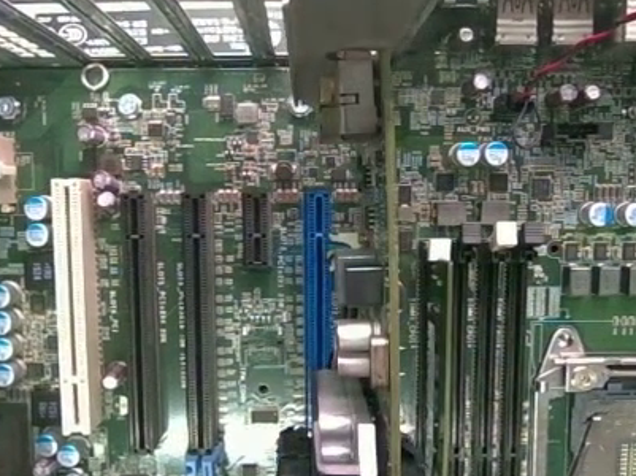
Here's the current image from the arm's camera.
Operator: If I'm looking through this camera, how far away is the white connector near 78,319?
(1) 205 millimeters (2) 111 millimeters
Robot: (1)
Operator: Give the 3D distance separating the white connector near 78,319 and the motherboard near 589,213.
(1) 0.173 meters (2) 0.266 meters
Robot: (1)
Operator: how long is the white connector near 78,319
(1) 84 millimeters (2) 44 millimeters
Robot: (1)
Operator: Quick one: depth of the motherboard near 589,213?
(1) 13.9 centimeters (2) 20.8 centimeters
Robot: (2)
